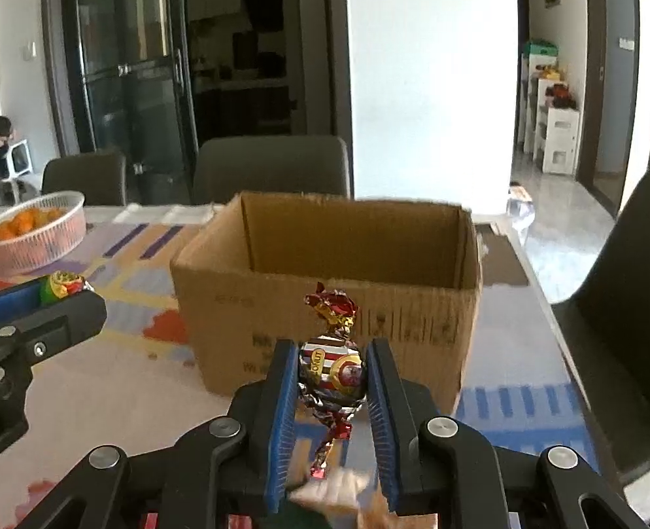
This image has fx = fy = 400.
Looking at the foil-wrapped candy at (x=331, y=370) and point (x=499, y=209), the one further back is point (x=499, y=209).
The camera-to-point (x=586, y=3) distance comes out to 2256 mm.
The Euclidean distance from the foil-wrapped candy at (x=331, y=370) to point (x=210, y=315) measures 217 mm.
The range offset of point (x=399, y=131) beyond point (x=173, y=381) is 984 mm.
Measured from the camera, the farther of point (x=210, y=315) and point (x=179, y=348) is point (x=179, y=348).
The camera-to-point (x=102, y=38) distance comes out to 1514 mm.
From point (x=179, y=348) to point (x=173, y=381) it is 53 mm.
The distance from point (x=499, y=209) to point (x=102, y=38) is 1965 mm.
